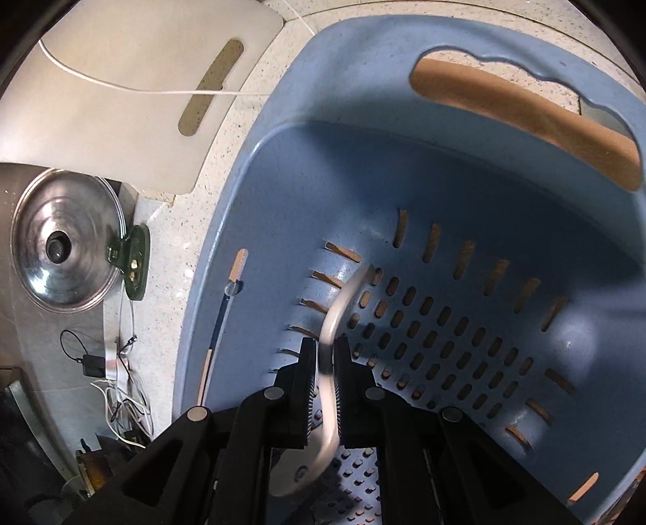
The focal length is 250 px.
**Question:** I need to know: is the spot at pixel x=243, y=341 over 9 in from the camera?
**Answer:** no

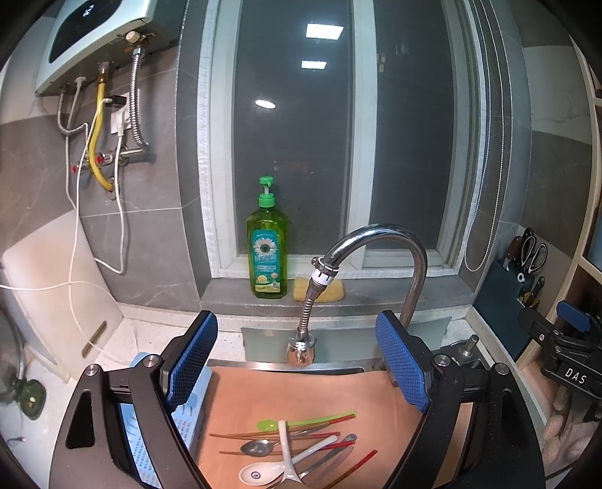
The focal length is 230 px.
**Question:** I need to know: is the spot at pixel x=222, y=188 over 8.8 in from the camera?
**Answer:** yes

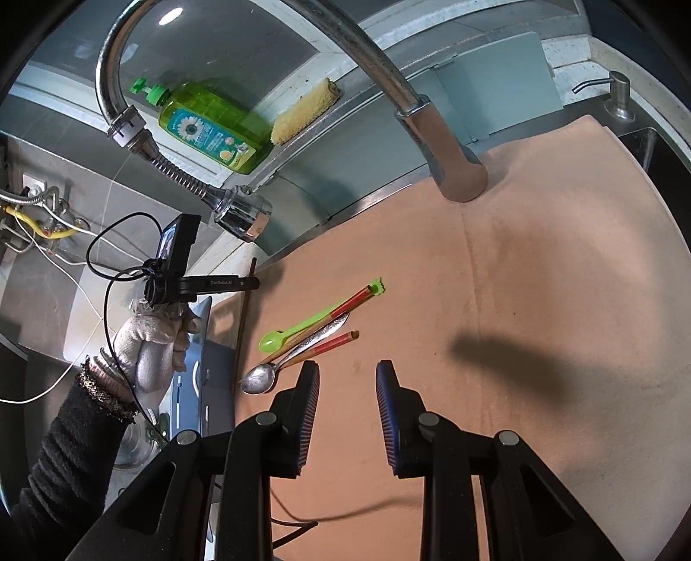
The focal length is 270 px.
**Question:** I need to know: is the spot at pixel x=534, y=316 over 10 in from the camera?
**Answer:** no

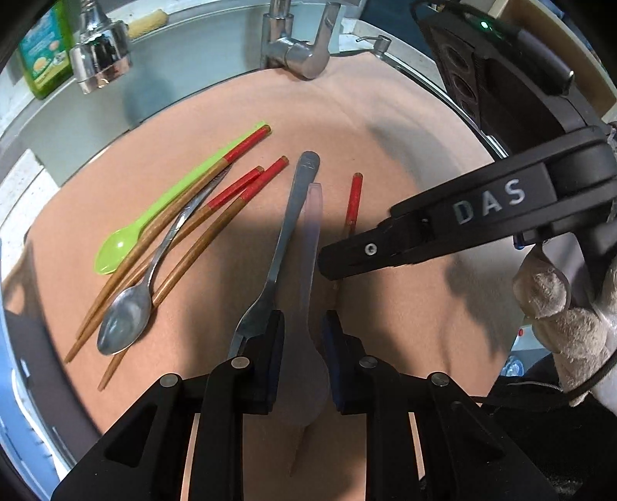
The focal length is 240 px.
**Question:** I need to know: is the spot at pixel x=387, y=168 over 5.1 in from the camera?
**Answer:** yes

